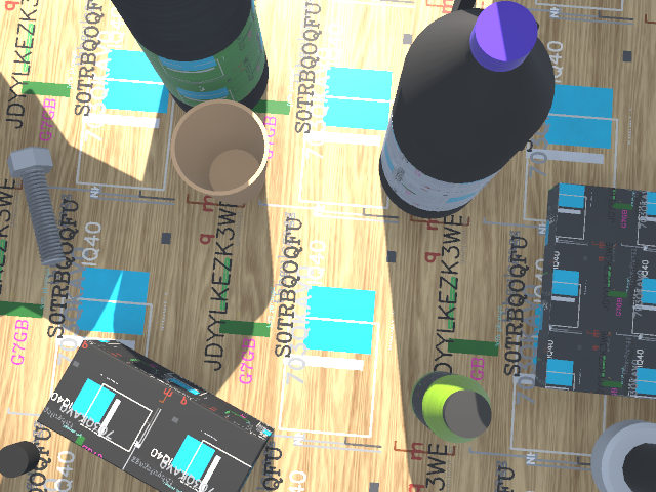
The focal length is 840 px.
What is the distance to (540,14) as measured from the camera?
728 millimetres

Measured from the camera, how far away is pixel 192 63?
0.567m

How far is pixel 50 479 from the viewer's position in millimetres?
683

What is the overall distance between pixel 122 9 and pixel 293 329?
11.93 inches

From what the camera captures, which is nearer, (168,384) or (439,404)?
(439,404)

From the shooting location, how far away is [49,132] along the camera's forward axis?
717 mm

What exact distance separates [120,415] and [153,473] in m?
0.046

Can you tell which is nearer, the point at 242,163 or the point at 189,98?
the point at 189,98

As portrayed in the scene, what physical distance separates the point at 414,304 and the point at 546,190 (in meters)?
0.148

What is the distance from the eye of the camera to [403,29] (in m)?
0.727

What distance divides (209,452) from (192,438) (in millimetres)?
16

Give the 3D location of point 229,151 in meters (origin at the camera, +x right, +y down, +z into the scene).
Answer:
(-0.084, -0.080, 0.710)

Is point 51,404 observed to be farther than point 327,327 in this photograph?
No

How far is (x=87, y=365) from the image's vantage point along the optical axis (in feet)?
1.966

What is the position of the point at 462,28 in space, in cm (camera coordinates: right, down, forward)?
(7.1, -11.4, 44.1)

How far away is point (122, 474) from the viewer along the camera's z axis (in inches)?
26.90

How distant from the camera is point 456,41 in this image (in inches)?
17.23
